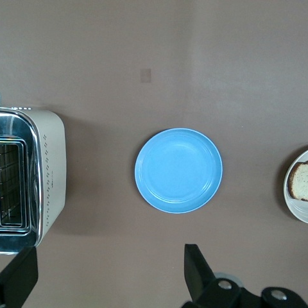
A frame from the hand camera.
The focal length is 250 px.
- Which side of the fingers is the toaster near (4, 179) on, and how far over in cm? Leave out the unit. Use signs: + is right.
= -19.9
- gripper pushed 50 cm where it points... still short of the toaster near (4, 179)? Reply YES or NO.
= NO
